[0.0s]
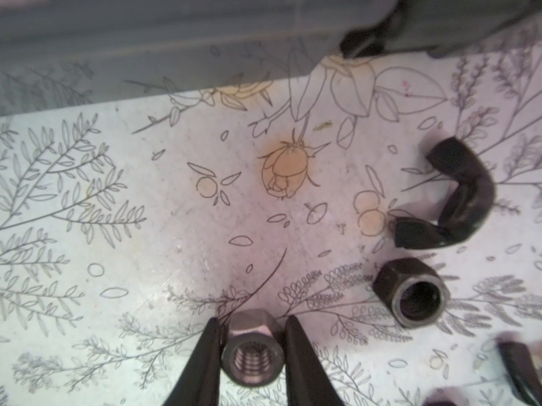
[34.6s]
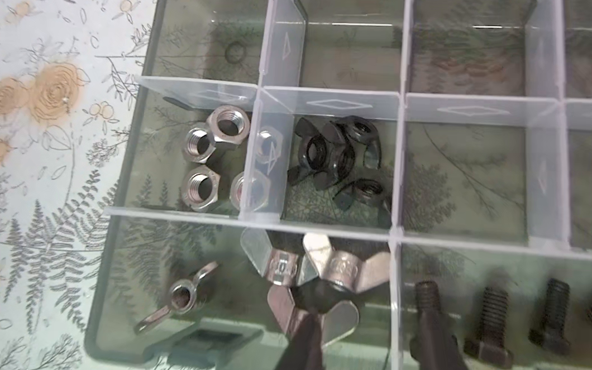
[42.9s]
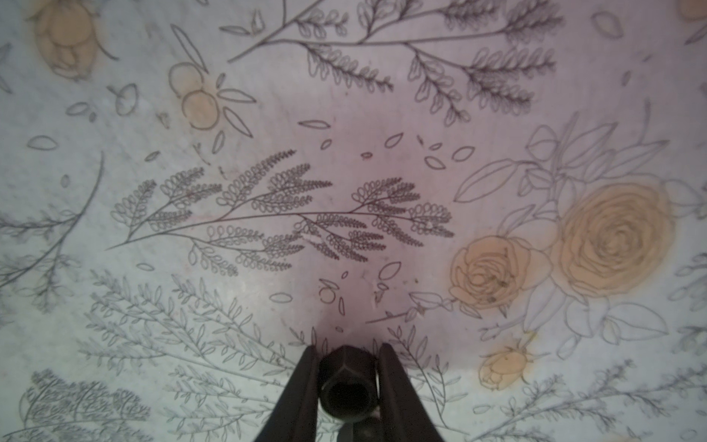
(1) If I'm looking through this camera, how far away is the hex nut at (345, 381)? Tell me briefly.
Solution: Roughly 0.089 metres from the viewpoint.
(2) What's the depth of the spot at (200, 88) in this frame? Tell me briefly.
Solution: It's 0.071 metres away.
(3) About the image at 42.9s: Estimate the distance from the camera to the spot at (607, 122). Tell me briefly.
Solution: Looks like 0.076 metres.
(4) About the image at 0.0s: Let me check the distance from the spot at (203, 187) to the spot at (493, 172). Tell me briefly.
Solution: It's about 0.107 metres.
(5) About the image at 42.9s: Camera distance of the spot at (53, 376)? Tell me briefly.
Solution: The spot at (53, 376) sits about 0.099 metres away.
